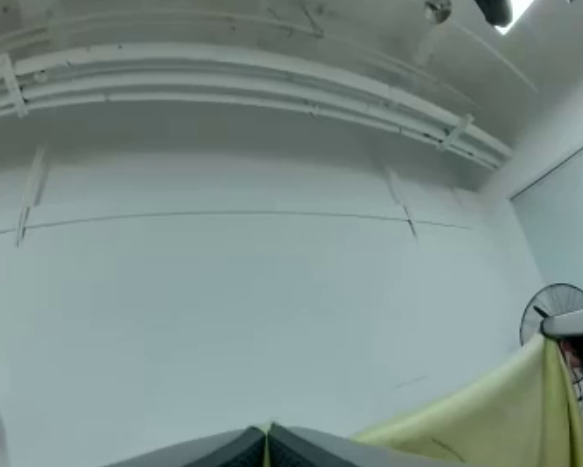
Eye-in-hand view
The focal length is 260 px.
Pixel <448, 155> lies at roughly 293.2 cm from the camera.
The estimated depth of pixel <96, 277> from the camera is 98.5 cm.
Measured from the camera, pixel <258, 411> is 91.7 cm away.
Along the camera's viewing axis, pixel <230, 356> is 100.9 cm out.
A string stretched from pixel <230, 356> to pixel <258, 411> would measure 27.3 cm.
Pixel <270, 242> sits 139.8 cm from the camera.
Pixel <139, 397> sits 78.4 cm from the camera.
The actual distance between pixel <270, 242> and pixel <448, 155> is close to 267.1 cm.
